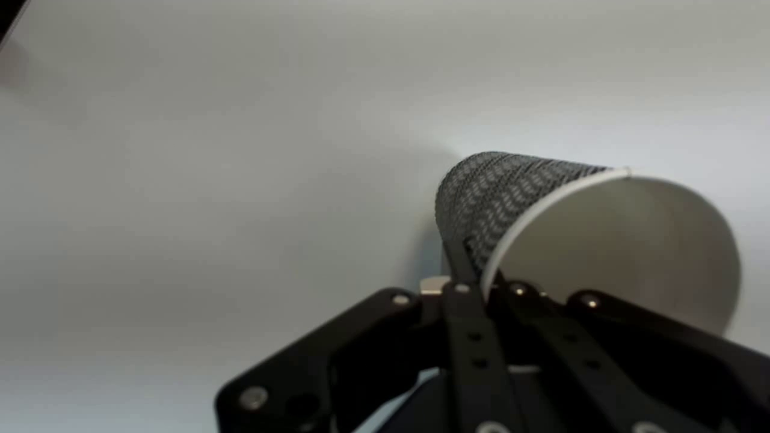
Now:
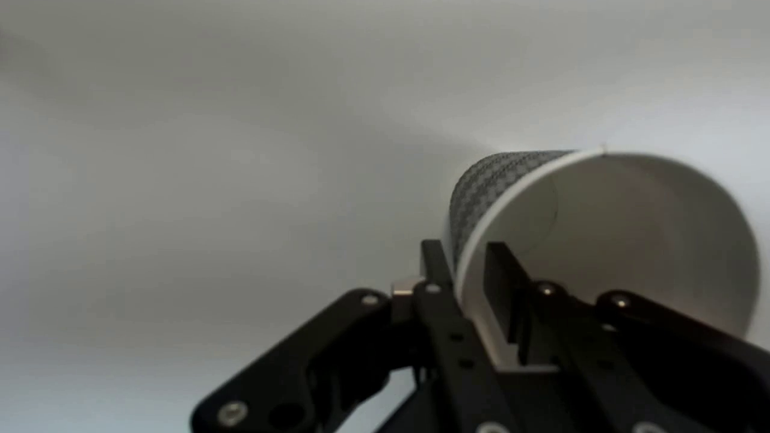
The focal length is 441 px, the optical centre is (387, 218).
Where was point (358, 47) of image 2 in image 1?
[370, 123]
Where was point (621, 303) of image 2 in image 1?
on the gripper
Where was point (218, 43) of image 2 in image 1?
[250, 103]
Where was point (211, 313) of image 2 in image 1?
[201, 341]
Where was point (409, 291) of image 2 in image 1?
on the gripper
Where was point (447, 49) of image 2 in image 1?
[440, 134]
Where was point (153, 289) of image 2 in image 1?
[146, 315]
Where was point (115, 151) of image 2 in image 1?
[135, 184]
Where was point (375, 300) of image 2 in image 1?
on the gripper
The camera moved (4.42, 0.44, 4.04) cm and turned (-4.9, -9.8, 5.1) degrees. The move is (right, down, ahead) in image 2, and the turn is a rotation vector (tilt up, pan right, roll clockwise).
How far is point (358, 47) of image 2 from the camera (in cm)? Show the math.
Match in image 1: (370, 123)
Lens distortion: small
With the camera's turn undone = (370, 123) rotated by (4.9, 9.8, -5.1) degrees = (436, 80)
Shift in x = 436 − 358 = 78 px
Pixels from centre = 436 − 387 = 49 px
Depth = (focal length × move right − pixels from centre × move ahead) ÷ shift = (441 × 4.42 − 49 × 4.04) ÷ 78 = (1949.22 − 197.96) ÷ 78 = 1751.26 ÷ 78 = 22.5 cm
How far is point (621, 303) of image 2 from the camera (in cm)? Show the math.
Match in image 1: it moves with the camera, so can't triangulate
Depth by eye ≈ 11.9 cm
